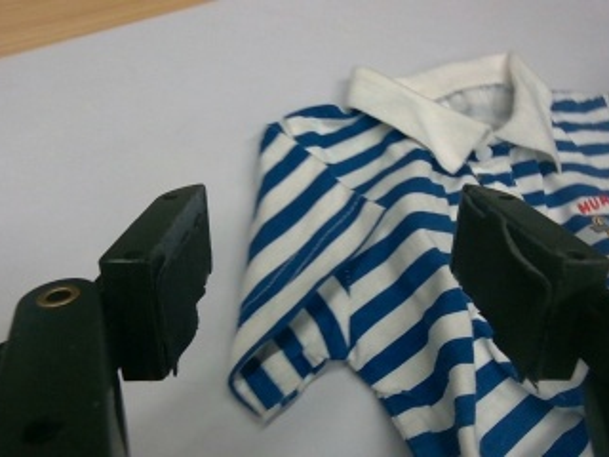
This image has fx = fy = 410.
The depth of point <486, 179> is 23.0 cm.
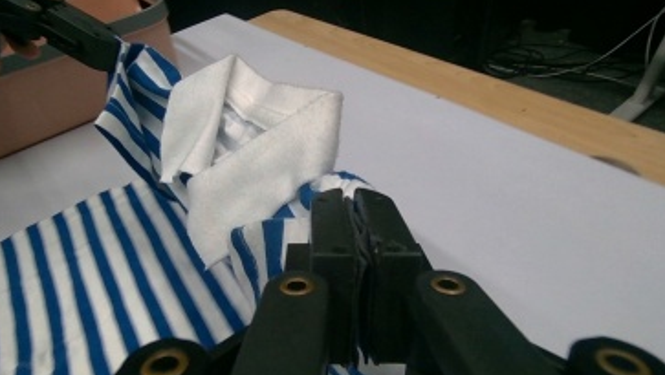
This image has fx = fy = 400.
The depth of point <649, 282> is 23.4 cm.
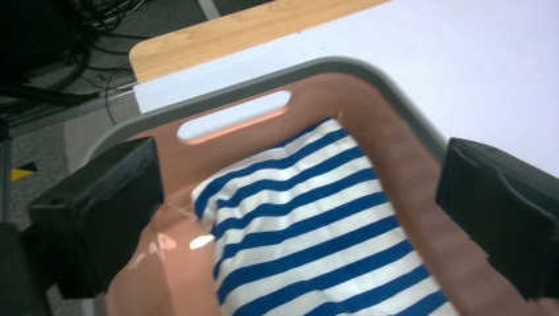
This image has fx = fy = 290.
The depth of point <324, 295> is 17.0 cm.
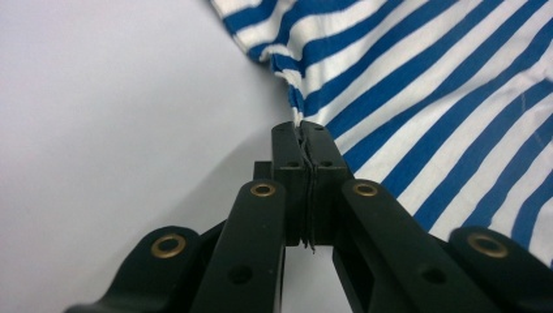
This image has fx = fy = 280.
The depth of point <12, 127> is 11.3 cm.
